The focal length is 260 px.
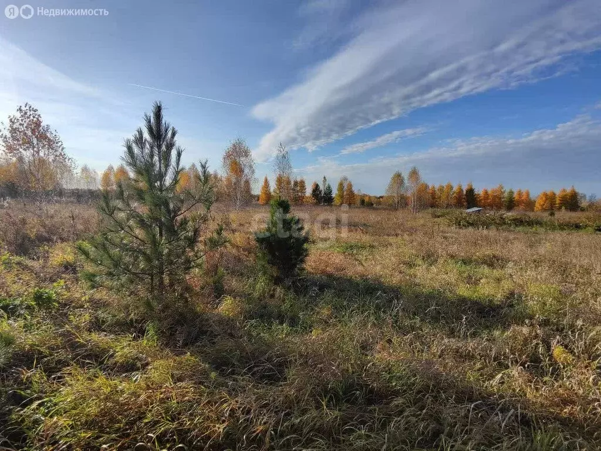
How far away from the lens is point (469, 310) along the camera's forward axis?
163 inches

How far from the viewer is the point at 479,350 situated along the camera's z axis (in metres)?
3.03

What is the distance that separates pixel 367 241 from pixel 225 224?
5.45 metres

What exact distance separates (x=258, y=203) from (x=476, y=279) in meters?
32.7

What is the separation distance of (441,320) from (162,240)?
417 centimetres

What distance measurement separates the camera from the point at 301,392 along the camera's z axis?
2.23 meters

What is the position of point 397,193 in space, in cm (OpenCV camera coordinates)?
(1204, -399, 3189)

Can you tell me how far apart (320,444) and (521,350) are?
2843 mm

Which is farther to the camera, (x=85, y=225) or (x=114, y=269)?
(x=85, y=225)

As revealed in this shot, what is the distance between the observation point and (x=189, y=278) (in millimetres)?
4141

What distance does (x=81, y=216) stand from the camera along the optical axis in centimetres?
995

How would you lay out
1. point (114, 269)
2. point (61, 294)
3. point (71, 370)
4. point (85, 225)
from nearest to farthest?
point (71, 370), point (114, 269), point (61, 294), point (85, 225)

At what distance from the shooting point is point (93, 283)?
319cm

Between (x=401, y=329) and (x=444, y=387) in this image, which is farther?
(x=401, y=329)

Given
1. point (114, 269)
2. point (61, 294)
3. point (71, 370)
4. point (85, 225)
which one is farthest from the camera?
point (85, 225)

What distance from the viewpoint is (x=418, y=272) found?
5.95 metres

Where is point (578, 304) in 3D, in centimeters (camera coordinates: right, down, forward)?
(445, 126, 409)

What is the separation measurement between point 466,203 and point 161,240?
150 feet

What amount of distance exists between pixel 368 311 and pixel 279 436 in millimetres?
2404

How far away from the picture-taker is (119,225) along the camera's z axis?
10.6ft

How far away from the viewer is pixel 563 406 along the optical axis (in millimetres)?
2279

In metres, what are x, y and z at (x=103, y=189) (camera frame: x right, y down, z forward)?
(-2.36, -0.43, 3.07)

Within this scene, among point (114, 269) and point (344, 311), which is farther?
point (344, 311)
